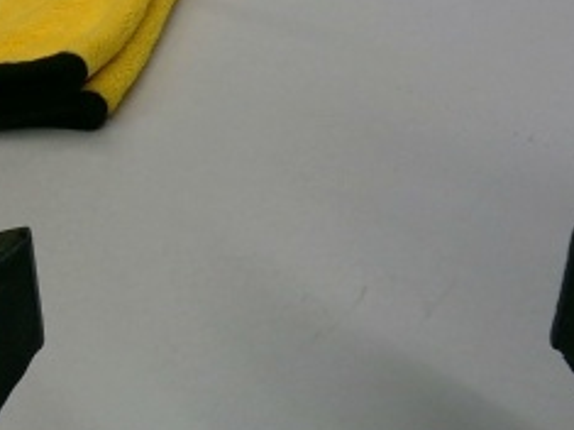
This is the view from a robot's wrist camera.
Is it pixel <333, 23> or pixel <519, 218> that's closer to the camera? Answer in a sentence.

In the comparison between pixel <333, 23> and pixel <519, 218>, the closer to the camera is pixel <519, 218>.

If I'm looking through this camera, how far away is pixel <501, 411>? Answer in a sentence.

Seen from the camera, pixel <501, 411> lies at a depth of 133 mm.

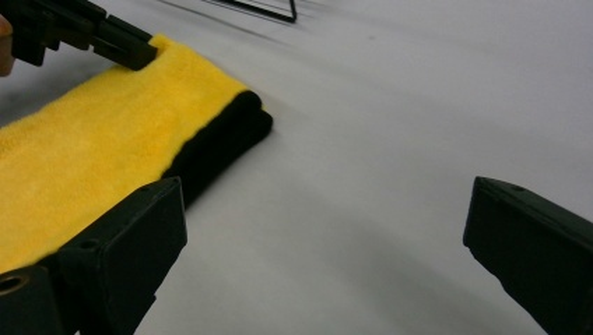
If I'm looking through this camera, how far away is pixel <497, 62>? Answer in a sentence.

Seen from the camera, pixel <497, 62> lies at a depth of 196 mm.

